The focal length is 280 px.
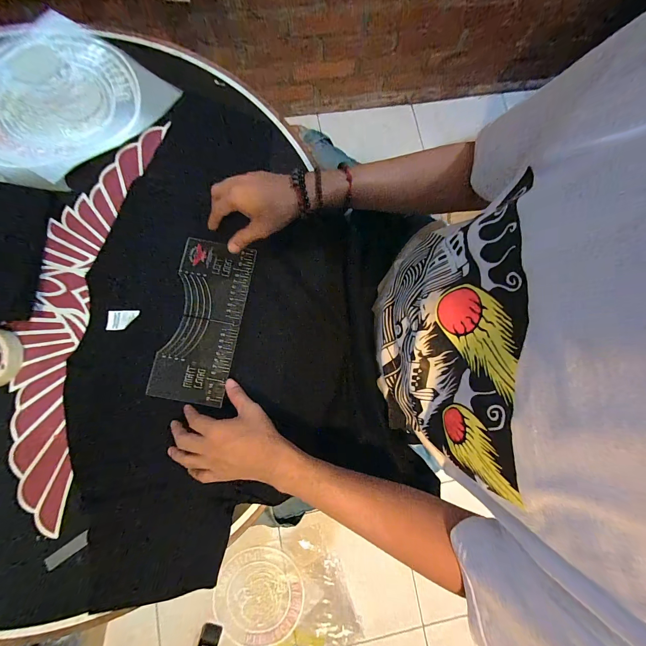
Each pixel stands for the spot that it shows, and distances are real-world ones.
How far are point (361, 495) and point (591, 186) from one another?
0.351 m

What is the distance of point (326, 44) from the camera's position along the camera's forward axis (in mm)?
951

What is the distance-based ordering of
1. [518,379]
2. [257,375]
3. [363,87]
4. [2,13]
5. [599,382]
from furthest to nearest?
[363,87], [2,13], [257,375], [518,379], [599,382]

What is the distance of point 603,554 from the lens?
6.10 inches

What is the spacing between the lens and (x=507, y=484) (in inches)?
8.09

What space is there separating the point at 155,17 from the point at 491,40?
111.5cm

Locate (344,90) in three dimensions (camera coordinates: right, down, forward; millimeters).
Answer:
(86, -925, 1132)

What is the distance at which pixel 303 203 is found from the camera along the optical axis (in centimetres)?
37.0

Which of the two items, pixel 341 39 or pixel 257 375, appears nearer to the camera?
pixel 257 375

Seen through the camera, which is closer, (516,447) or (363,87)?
(516,447)

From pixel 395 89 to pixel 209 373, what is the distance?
132.6 cm

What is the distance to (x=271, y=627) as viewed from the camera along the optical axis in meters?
0.910

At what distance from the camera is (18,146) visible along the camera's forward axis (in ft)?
1.644

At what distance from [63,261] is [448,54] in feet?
4.495

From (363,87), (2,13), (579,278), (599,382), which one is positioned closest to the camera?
(599,382)

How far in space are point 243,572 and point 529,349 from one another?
1.150 metres

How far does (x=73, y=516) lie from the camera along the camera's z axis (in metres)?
0.411

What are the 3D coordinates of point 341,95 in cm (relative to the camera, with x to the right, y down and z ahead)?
(7.3, -92.0, 115.0)

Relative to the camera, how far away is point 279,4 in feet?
2.736

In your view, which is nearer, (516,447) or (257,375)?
(516,447)

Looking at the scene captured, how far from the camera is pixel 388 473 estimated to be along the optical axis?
0.404 meters

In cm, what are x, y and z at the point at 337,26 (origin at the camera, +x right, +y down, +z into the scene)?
(4.7, -93.2, 89.5)

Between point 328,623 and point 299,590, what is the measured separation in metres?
0.129
